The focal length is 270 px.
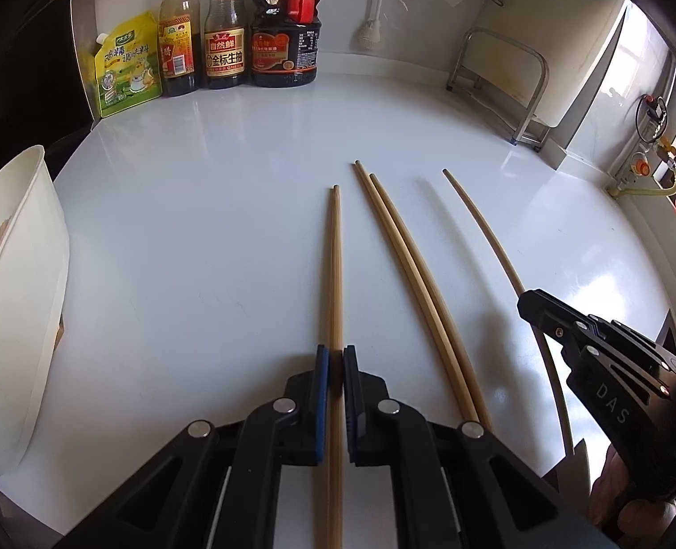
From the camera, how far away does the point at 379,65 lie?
38.9 cm

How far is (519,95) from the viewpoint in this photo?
0.937ft

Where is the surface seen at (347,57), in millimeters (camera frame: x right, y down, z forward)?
(18, -385, 367)

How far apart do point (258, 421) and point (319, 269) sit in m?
0.10

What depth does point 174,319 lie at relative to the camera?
12.9 cm

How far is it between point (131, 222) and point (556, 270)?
1.181ft

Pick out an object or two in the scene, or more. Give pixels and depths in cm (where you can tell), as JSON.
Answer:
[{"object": "metal rack", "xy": [505, 76]}, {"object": "white counter", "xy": [203, 254], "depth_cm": 15.4}, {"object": "white container", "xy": [25, 298]}, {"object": "green pouch", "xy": [123, 72]}]

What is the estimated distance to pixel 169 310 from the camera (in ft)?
0.43

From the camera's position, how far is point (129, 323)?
0.12 meters

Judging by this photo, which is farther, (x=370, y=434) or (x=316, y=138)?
(x=316, y=138)

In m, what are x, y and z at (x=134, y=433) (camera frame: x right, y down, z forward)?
(-0.103, 0.080, 0.091)

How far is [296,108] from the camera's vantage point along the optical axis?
0.907 ft

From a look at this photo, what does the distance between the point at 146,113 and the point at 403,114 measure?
1.195 ft

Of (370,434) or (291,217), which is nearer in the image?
(370,434)

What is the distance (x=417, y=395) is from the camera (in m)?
0.12

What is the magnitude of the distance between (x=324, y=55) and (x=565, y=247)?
461 mm

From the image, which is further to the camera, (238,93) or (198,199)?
(238,93)

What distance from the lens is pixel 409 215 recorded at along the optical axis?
0.634 ft
